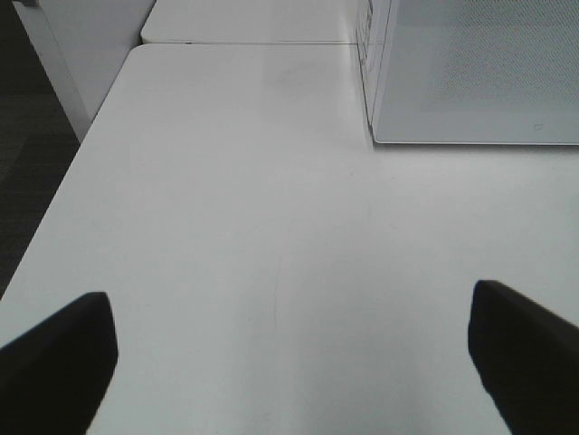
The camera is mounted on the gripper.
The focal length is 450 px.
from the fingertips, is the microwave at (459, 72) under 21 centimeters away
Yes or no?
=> No.
